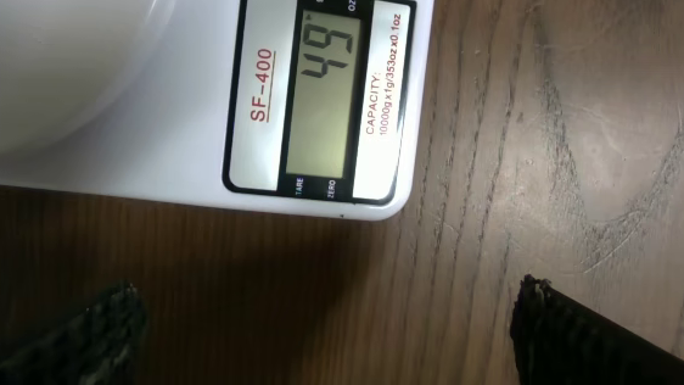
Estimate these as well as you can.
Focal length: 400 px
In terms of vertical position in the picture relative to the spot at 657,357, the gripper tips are further up.
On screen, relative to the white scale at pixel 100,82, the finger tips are lower.
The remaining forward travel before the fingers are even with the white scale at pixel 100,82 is 0.036 m.
